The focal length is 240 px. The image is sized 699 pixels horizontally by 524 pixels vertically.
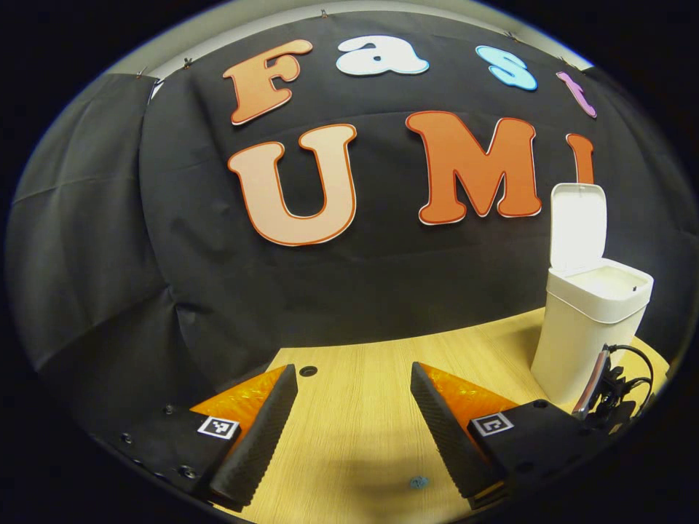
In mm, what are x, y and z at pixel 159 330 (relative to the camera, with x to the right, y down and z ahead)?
(-617, 244, 538)

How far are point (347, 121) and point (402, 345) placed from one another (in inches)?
25.79

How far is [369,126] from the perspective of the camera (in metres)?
0.444

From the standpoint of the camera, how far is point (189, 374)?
1.990 feet

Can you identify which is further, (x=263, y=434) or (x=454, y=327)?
(x=454, y=327)

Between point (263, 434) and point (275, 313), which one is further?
point (275, 313)

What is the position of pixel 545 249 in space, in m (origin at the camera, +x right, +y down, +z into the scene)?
(0.545, -0.045, 0.478)

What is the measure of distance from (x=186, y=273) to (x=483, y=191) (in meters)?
0.838

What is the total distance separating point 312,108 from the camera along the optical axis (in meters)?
0.440

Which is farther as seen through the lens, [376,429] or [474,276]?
[474,276]

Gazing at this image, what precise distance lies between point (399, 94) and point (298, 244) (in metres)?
0.488

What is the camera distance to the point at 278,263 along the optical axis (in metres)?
0.563

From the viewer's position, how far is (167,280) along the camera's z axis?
567 mm

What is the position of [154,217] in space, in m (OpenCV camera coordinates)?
(-0.576, -0.156, 0.499)

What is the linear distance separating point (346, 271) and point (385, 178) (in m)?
0.262

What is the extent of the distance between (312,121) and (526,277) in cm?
70.7

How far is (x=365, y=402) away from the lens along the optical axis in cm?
41.0

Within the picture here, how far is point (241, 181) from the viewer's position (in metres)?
0.511

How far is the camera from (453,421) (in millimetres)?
68

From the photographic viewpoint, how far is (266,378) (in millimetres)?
116

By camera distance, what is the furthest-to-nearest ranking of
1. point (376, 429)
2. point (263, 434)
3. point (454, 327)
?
1. point (454, 327)
2. point (376, 429)
3. point (263, 434)

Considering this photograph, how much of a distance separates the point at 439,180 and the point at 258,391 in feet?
1.726

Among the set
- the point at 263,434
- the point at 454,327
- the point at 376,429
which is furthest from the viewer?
the point at 454,327
